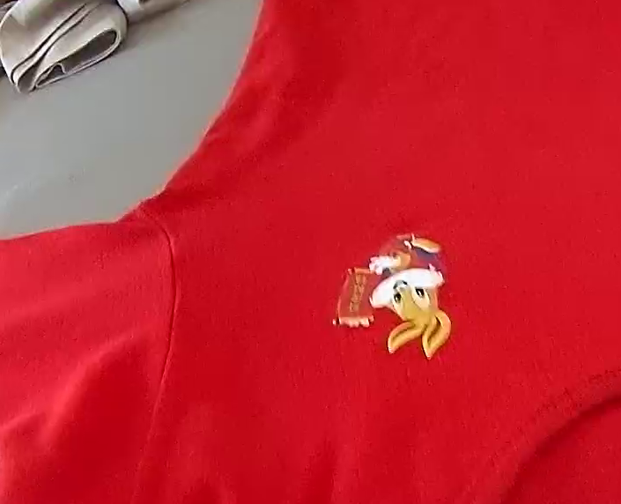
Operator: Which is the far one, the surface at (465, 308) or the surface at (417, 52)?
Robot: The surface at (417, 52)
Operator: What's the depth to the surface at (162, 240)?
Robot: 26.8 centimetres
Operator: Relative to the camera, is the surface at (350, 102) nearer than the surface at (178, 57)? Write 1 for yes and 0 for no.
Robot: 1
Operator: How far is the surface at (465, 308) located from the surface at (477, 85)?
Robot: 15.2 centimetres
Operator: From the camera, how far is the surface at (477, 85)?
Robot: 31.6 centimetres
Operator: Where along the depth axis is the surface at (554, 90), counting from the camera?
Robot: 30.2 centimetres
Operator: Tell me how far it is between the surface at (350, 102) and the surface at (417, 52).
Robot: 5.7 centimetres
